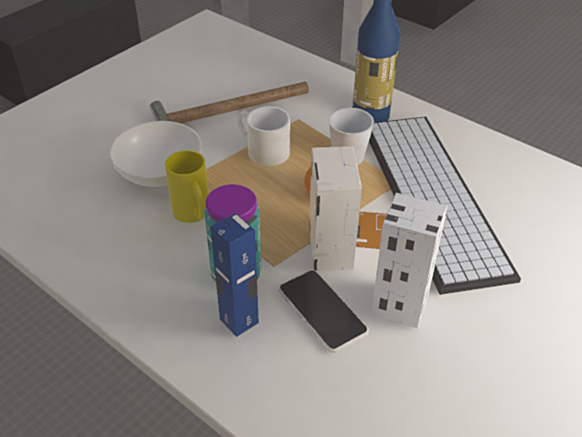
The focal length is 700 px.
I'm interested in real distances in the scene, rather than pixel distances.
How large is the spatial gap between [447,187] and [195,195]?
1.432 ft

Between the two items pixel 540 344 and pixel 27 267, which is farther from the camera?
pixel 27 267

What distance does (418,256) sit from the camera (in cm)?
92.1

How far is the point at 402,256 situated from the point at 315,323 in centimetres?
17.1

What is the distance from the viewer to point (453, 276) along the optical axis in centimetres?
107.1

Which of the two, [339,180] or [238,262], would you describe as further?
[339,180]

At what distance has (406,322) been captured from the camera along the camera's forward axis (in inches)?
40.00

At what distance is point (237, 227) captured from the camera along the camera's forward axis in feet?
2.921

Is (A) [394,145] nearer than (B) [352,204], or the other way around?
(B) [352,204]

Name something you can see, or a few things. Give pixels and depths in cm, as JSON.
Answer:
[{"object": "card", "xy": [370, 229], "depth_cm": 116.3}, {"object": "mug", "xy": [187, 186], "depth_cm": 111.5}, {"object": "hammer", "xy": [228, 103], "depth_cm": 139.0}, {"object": "bowl", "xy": [151, 150], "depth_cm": 129.6}]

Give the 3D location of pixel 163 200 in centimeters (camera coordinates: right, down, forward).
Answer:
(-22.3, -3.2, 121.5)

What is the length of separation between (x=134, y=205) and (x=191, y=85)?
384 millimetres

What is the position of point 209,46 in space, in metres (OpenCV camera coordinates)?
(-0.189, -0.397, 1.599)

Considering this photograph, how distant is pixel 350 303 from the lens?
104.9 cm

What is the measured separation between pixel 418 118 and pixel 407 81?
5.006 ft

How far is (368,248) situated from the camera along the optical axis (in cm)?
113.2

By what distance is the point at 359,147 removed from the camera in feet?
4.090

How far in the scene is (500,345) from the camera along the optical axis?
995 mm
